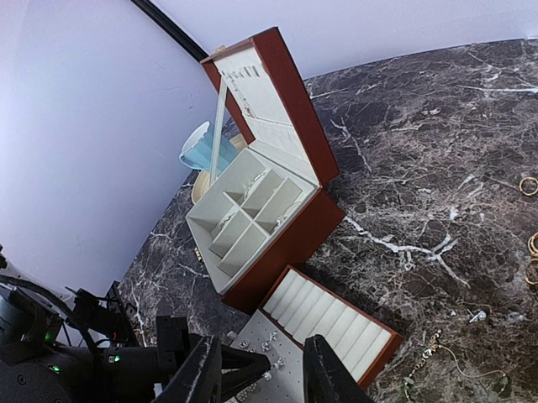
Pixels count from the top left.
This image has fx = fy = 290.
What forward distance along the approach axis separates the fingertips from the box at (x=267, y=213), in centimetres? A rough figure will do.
About 29 cm

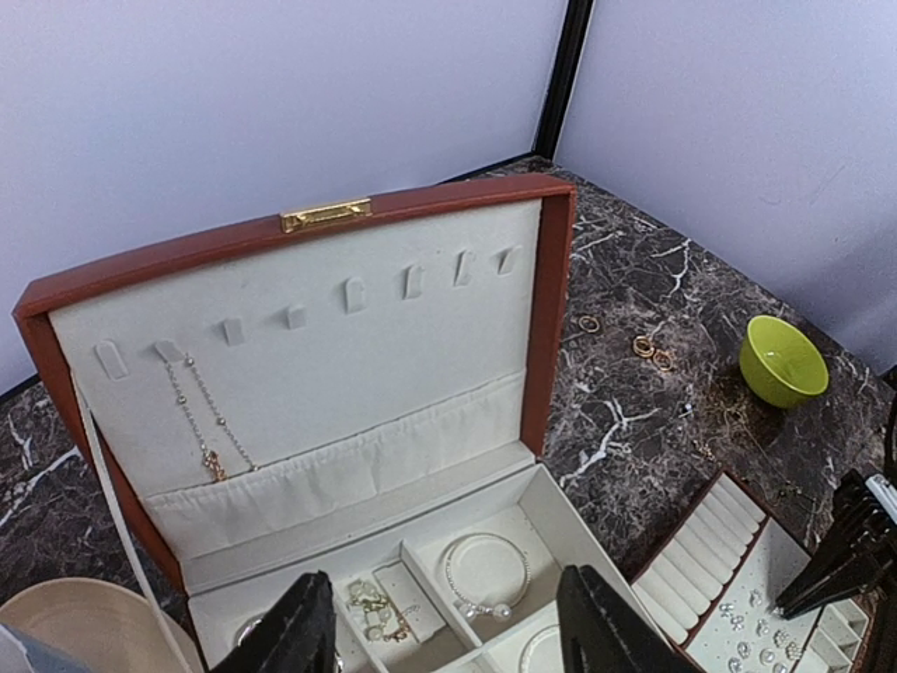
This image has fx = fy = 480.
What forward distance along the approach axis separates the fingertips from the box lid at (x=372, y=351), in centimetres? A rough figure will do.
About 13 cm

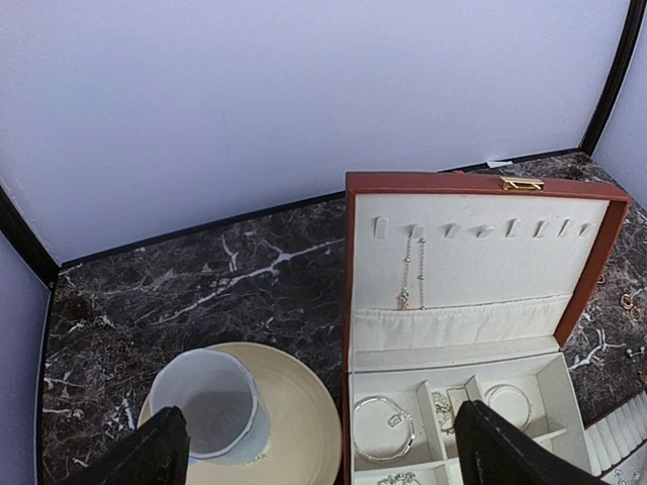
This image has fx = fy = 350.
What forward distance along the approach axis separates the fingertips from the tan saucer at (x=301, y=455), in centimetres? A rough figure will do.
About 11 cm

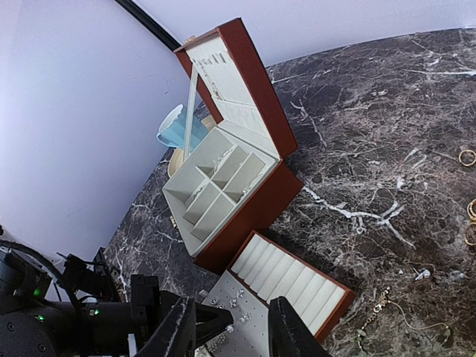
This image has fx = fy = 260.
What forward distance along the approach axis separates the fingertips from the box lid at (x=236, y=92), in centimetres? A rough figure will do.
About 30 cm

